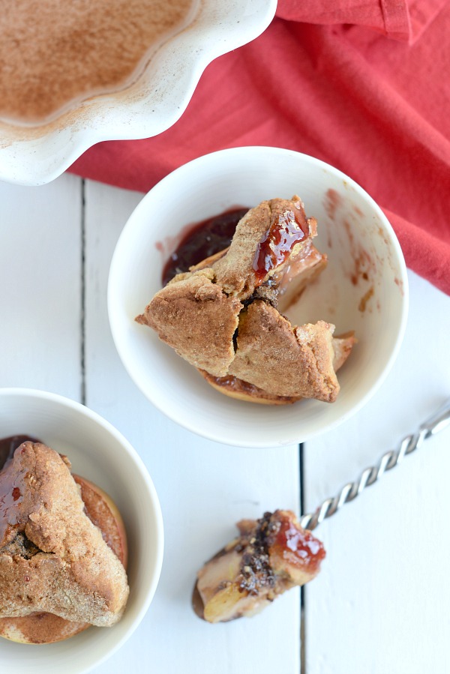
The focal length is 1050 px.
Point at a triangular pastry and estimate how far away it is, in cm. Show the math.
Pixel: (251, 313)
Endpoints: (248, 211), (263, 401)
Apparent size = √((263 − 248)² + (401 − 211)²) = 191 px
True size ≈ 9.0 cm
Depth = focal length × true size / apparent size = 1050 × 9.0 / 191 = 49.5 cm
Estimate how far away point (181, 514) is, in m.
0.57
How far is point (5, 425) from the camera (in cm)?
52.2
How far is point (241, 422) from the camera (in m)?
0.52
